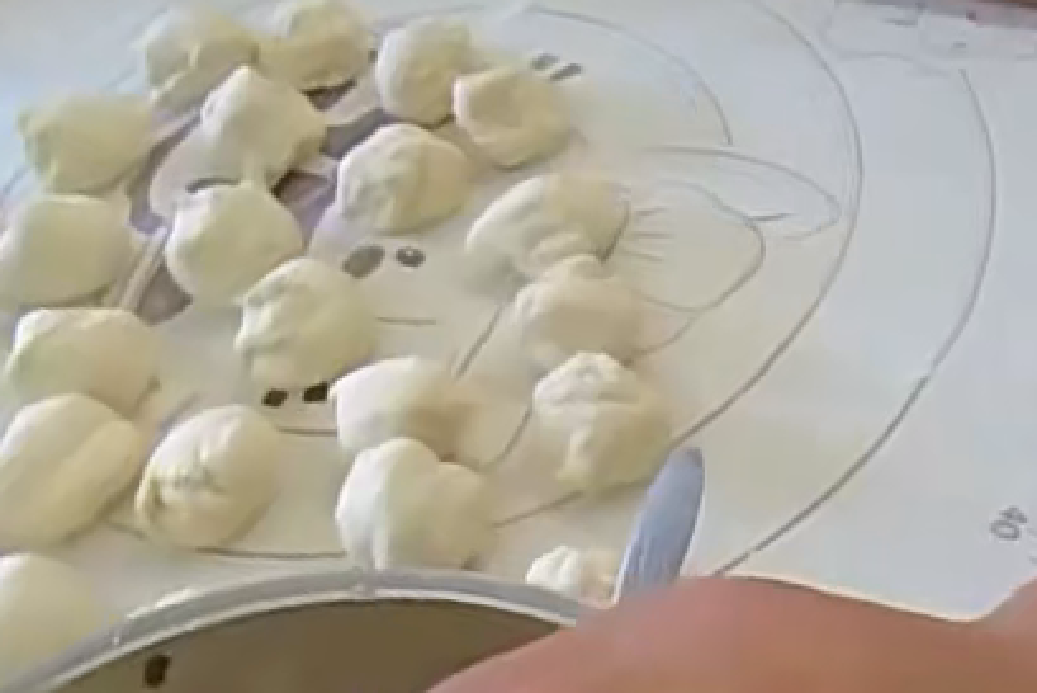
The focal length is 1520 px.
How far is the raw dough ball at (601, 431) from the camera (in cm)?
48.2
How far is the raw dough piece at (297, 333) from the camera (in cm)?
52.4
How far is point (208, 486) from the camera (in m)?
0.462
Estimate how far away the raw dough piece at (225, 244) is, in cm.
55.3
